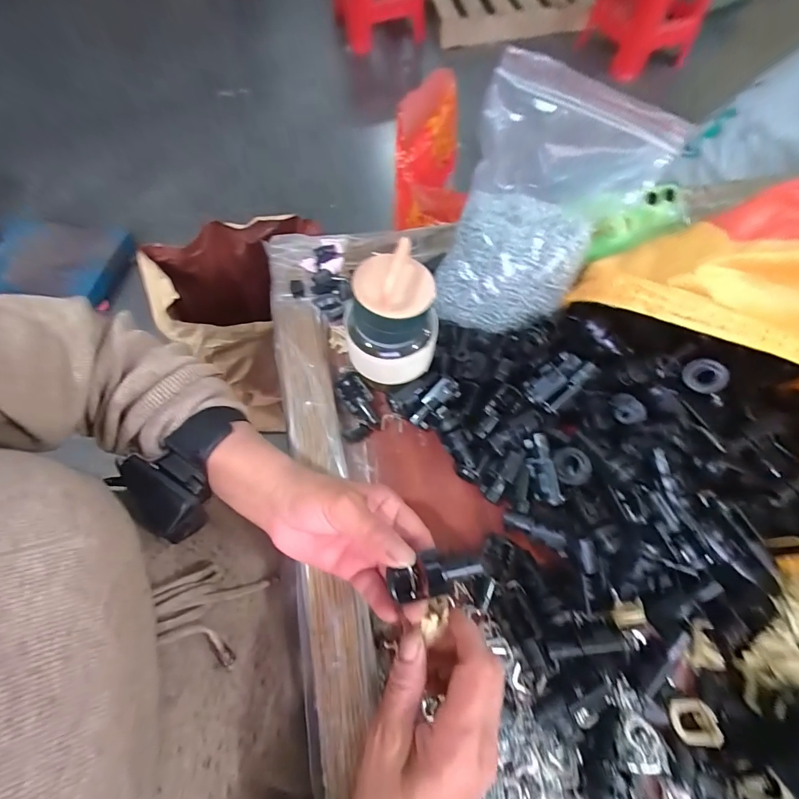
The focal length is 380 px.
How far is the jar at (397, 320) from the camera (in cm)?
30.7
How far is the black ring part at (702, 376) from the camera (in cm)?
30.8
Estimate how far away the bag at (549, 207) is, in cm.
31.8
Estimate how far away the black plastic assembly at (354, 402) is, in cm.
34.8
